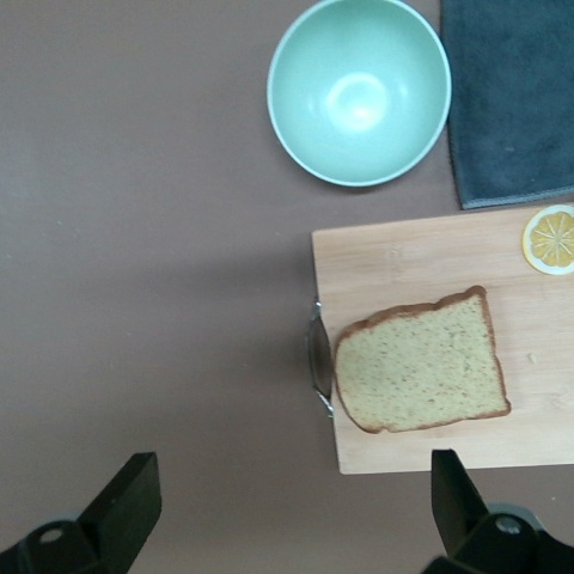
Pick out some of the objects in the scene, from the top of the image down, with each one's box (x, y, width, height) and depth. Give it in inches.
1. turquoise bowl: [267, 0, 185, 187]; 14.8 in
2. bread slice: [335, 286, 176, 147]; 15.8 in

